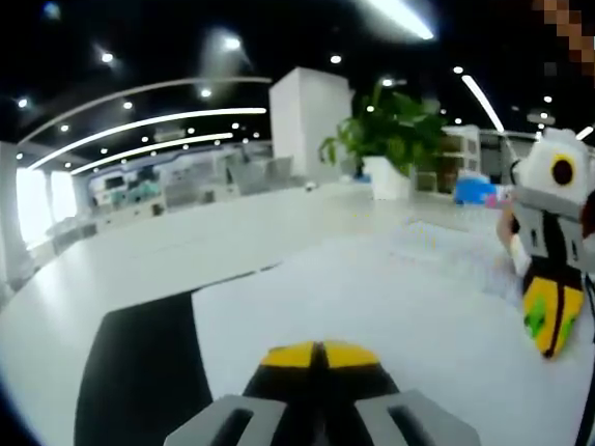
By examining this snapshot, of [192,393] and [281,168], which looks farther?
[281,168]

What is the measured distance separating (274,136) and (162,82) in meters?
2.389

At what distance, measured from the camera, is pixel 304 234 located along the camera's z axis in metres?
0.353

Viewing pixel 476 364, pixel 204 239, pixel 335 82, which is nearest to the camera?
pixel 476 364

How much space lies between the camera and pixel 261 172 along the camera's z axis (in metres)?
2.377

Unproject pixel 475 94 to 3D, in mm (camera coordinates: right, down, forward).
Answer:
(3257, -2550, 2608)

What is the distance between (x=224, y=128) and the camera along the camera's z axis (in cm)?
471.0

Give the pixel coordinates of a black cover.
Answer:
(141, 368)

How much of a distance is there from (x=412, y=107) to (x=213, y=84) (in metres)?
4.181

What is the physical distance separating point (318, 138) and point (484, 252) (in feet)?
11.210

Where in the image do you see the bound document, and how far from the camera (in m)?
(390, 316), 0.136 m

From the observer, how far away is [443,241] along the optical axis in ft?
0.847

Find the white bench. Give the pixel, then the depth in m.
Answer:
[131,265], 0.297 m

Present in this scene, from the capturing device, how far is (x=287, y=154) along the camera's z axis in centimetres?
360.8

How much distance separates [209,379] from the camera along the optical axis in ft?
0.323

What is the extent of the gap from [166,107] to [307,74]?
2.954 metres

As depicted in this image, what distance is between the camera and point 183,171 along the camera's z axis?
14.696ft

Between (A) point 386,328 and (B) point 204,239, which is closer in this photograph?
(A) point 386,328

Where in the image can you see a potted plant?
(390,135)

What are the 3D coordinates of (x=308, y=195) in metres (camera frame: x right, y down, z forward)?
(0.040, -0.102, 0.812)

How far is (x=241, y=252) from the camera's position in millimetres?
306
